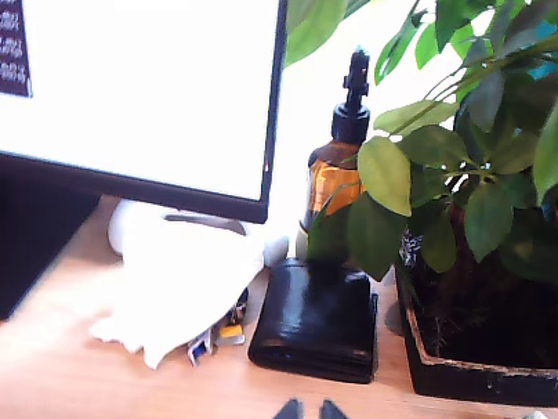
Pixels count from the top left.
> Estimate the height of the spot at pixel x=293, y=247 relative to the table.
Approx. 1.9 centimeters
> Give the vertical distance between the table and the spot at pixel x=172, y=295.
Approx. 3.1 centimeters
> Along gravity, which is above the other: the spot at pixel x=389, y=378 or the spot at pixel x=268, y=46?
The spot at pixel x=268, y=46
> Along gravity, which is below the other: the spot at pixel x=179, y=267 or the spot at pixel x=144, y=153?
The spot at pixel x=179, y=267
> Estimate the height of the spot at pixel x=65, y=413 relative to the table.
Approx. 0.0 centimeters
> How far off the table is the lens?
Approx. 35.9 centimeters
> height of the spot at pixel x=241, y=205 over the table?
Approx. 12.2 centimeters
